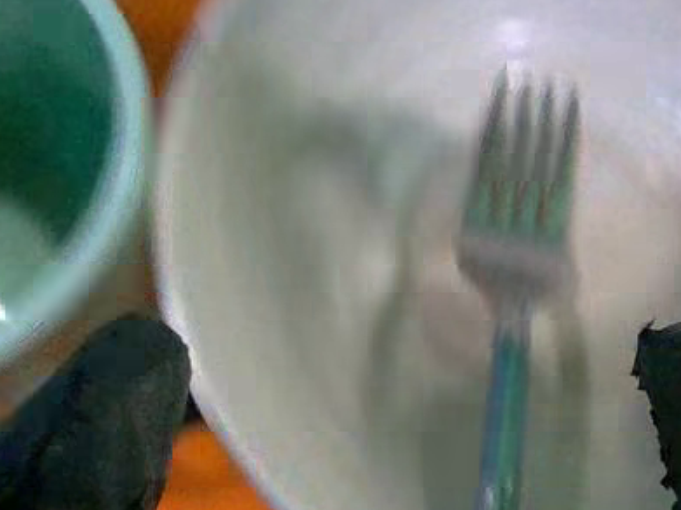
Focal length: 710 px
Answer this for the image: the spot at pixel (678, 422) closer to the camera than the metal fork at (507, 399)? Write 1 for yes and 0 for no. 1
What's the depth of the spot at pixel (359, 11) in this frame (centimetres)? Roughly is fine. 17 centimetres.
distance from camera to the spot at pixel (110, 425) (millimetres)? 75 millimetres.
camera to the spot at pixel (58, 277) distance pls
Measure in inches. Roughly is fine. 5 inches.
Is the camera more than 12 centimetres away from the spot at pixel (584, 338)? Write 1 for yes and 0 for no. 1
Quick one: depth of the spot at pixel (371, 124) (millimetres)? 180 millimetres.
